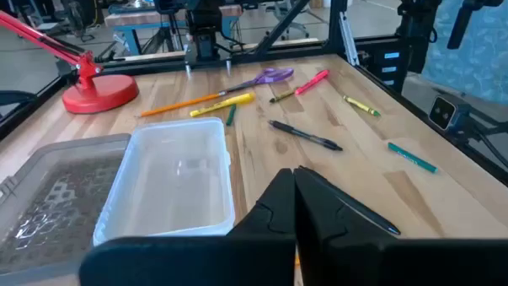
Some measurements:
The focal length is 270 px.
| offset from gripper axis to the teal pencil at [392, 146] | 0.168 m right, 0.096 m down |
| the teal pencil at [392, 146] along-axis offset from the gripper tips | 0.278 m |
